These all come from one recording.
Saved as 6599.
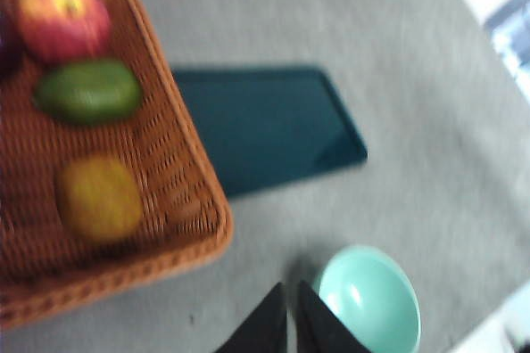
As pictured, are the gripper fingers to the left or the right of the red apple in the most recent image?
right

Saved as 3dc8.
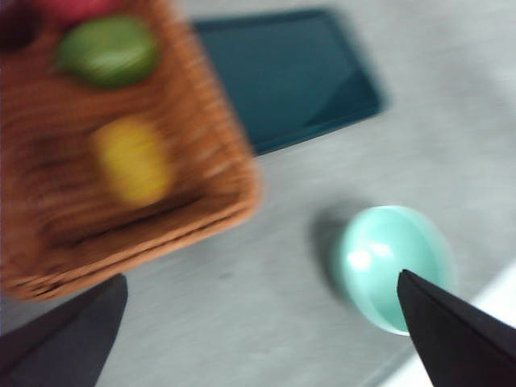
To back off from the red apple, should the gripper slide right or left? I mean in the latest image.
right

